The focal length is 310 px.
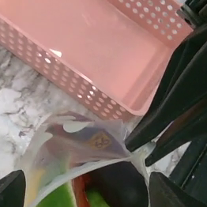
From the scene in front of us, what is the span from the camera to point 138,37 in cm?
55.2

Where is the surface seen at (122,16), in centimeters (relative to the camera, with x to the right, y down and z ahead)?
(3.4, -15.0, 56.0)

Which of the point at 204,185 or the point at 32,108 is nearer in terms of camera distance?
the point at 32,108

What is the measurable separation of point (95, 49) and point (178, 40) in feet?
0.46

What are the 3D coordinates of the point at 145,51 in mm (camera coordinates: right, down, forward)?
(73, -88, 547)

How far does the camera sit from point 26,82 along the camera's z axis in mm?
464

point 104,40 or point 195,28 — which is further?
point 104,40

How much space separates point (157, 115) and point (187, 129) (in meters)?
0.02

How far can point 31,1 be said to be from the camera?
0.52 m

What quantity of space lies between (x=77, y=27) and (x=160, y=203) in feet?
1.46

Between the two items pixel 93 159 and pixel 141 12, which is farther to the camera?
pixel 141 12

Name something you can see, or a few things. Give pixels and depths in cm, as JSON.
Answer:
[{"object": "pink basket", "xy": [66, 26], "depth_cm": 52.0}]

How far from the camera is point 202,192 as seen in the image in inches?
18.89

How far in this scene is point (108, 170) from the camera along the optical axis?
10.35 inches

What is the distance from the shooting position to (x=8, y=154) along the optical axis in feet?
1.36

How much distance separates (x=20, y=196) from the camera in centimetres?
13.4

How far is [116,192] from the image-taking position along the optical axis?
0.848ft

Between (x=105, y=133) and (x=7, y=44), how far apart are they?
0.913 ft
